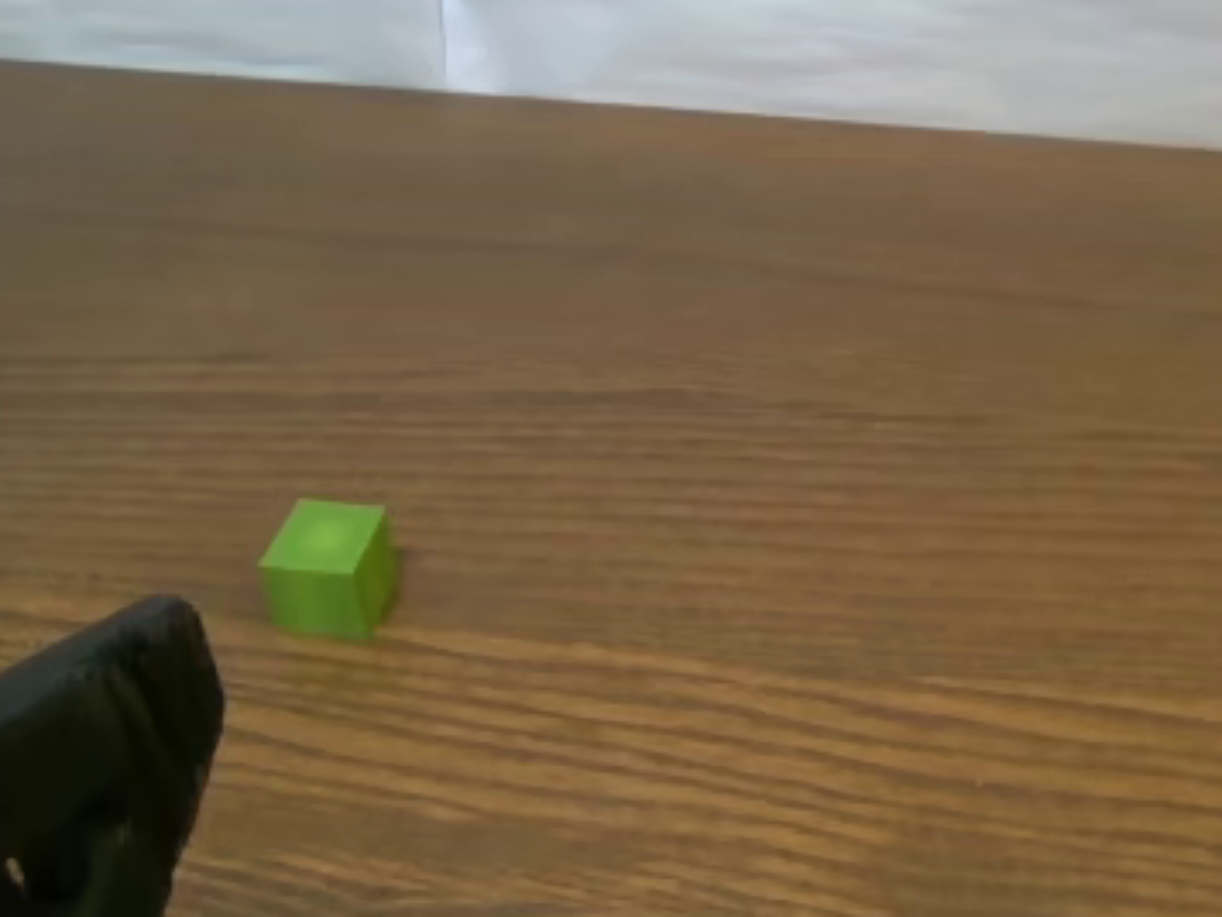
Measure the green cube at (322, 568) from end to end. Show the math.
True size ≈ 3.4 cm
Opposite edges: (262, 568), (393, 568)
Size in pixels = 393 - 262 = 131 px
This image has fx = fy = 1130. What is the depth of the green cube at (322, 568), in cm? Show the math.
Depth = focal length × true size / size in pixels = 1130 × 3.4 / 131 = 29.3 cm
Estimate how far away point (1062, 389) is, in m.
0.430
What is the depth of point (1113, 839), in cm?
27.3
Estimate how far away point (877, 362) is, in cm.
44.0
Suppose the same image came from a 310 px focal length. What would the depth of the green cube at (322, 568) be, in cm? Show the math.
Depth = focal length × true size / size in pixels = 310 × 3.4 / 131 = 8.0 cm
